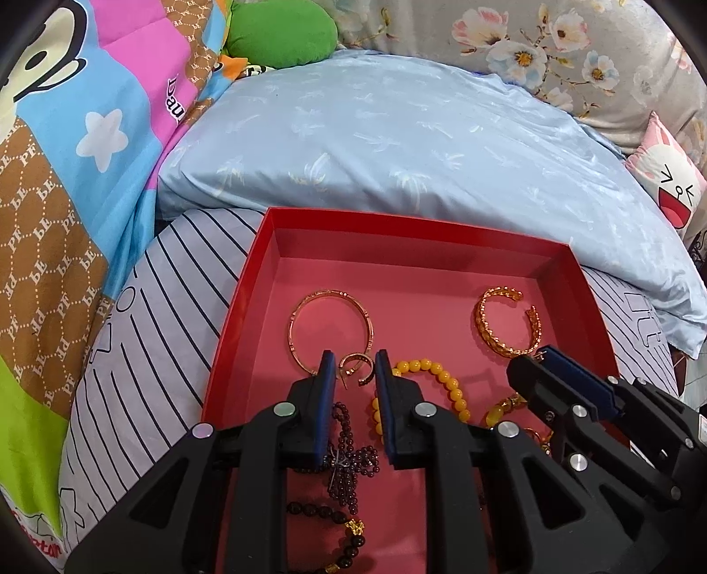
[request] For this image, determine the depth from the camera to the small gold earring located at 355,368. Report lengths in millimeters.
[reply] ~159 millimeters
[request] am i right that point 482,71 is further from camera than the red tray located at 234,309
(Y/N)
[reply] Y
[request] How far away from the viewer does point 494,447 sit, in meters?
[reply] ~0.060 meters
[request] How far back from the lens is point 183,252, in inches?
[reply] ~8.1 inches
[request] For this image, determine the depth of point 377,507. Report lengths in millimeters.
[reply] ~111 millimeters
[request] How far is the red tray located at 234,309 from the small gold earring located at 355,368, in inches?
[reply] ~3.1 inches
